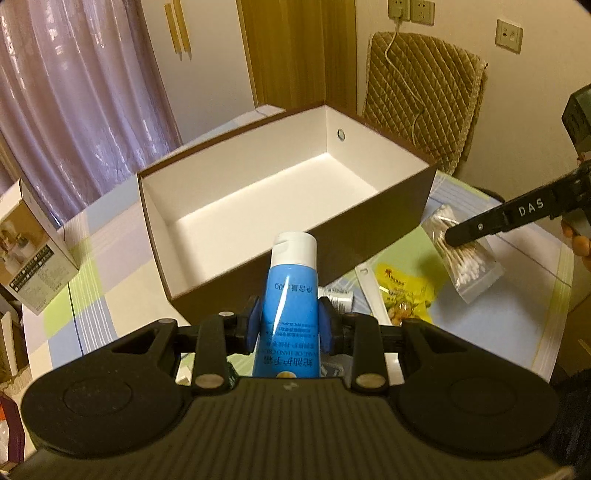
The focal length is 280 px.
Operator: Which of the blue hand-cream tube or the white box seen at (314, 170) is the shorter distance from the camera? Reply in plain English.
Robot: The blue hand-cream tube, it seems.
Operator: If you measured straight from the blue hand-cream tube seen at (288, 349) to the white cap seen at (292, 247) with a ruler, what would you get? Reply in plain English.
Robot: It comes to 57 millimeters.
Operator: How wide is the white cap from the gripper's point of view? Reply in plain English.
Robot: Maybe 25 millimeters.
